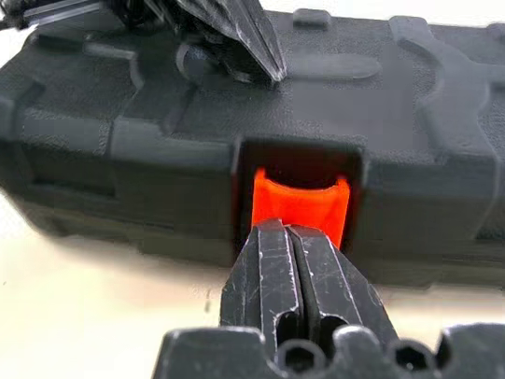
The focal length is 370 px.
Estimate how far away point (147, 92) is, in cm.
12.4
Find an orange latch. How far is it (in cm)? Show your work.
Location: (301, 205)
Edges: (253, 195), (347, 214)
Apparent span = √((347 − 253)² + (214 − 195)²) = 96 px
Physical span ≈ 2.8 cm
Distance = focal length × physical span / apparent span = 370 × 2.8 / 96 = 10.8 cm
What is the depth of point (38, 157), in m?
0.12
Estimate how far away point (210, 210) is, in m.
0.12
